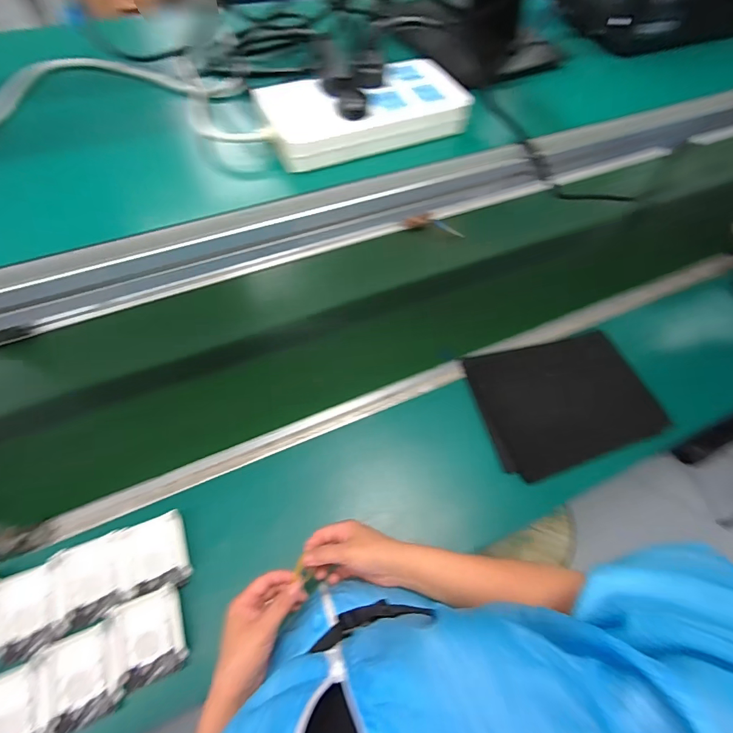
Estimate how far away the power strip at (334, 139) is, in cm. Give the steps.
Edge pixels: (272, 131), (470, 95)
Actual size ≈ 20.1 cm
Apparent size = √((470 − 272)² + (131 − 95)²) = 201 px
Focal length ≈ 400 px
Depth = focal length × actual size / apparent size = 400 × 20.1 / 201 = 40.0 cm
